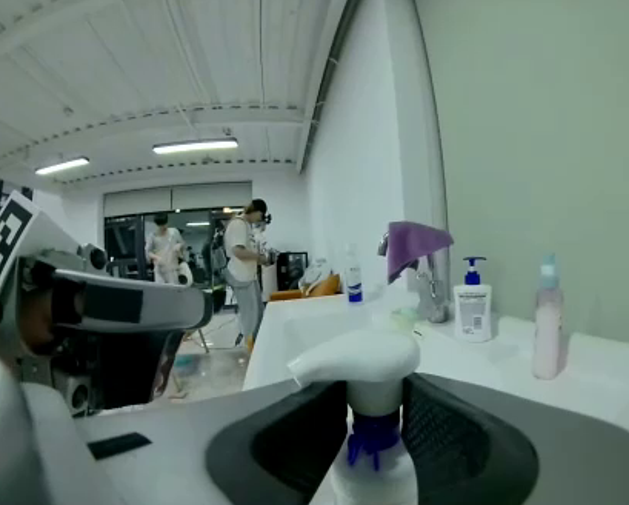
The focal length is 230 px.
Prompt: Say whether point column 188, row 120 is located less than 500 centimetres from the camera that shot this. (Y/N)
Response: Y

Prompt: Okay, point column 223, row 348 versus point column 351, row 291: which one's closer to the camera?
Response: point column 351, row 291

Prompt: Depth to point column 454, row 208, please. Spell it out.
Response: seventy-five centimetres

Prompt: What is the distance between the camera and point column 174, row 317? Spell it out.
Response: fourteen centimetres

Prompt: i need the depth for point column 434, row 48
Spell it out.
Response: seventy-three centimetres

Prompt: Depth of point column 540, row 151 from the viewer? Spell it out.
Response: thirty-eight centimetres

